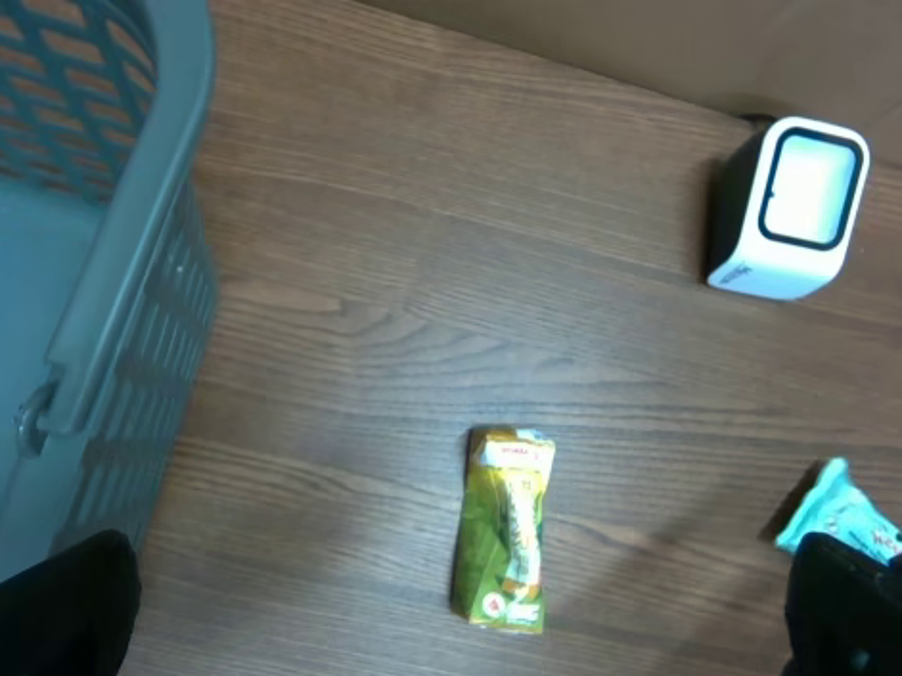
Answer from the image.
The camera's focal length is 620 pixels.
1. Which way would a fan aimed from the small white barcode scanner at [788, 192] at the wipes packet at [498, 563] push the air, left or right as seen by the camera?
left
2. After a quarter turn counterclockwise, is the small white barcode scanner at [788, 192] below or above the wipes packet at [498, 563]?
above
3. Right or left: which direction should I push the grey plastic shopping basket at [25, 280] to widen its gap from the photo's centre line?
left
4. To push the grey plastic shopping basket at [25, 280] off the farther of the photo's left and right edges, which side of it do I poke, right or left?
left
